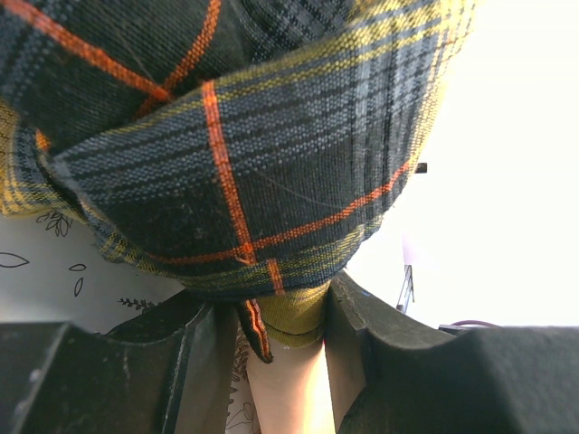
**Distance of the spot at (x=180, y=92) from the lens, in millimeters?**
That's 54 mm.

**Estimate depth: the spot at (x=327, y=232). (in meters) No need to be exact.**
0.07 m.

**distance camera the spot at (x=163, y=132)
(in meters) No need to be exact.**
Estimated at 0.05 m.

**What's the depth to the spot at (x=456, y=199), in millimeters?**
About 745 mm from the camera.

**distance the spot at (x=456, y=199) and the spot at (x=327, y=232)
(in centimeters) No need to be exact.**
Estimated: 77 cm.

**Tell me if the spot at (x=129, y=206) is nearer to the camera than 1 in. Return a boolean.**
False

